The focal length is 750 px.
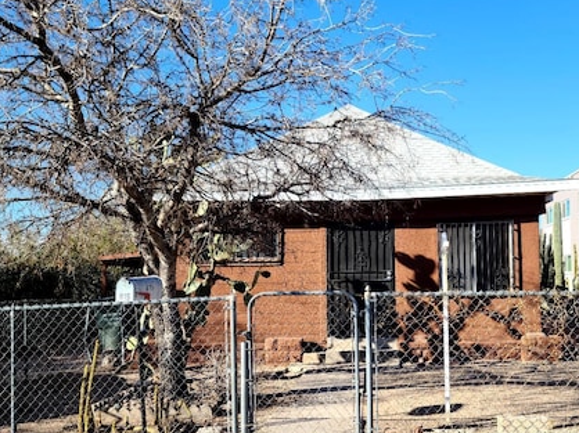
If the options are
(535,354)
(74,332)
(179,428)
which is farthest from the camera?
(74,332)

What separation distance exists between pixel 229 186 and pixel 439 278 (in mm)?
6245

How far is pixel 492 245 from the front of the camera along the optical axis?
43.2 ft

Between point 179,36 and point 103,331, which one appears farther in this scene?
point 103,331

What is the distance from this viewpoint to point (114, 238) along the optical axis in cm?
1006

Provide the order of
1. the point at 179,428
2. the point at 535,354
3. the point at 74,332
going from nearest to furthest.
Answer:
the point at 179,428
the point at 535,354
the point at 74,332

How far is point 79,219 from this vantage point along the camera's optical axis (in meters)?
7.82

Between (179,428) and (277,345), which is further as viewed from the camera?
(277,345)

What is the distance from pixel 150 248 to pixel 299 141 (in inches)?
86.2

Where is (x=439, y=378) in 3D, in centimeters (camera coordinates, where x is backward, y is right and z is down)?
(-1066, 217, 234)

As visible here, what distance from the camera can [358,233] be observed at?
1361cm

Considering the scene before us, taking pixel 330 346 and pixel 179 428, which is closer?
pixel 179 428

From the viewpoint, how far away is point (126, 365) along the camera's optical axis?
12593mm

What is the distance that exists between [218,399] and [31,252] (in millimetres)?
2701

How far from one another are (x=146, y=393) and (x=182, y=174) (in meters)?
2.33

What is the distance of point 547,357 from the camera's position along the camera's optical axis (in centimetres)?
1215

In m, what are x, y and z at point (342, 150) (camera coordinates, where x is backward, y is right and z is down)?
(-8.26, 0.59, -0.73)

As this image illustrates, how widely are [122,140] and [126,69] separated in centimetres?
78

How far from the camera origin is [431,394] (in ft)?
30.5

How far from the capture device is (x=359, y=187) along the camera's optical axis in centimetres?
921

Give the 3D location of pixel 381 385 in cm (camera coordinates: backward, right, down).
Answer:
(-1036, 129, 236)

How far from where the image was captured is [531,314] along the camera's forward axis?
12.7 meters

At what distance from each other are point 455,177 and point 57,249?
7.12 m
